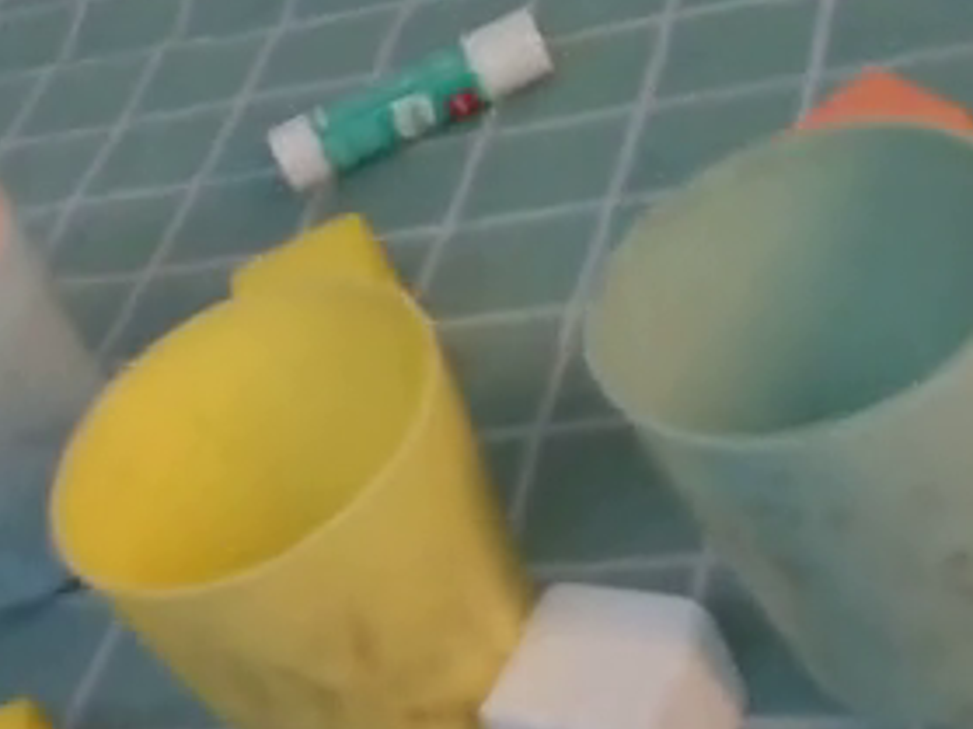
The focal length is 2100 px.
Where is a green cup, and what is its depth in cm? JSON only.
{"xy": [824, 336], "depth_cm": 39.8}
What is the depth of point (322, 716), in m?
0.38
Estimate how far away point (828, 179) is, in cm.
38.5
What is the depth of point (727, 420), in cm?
39.0
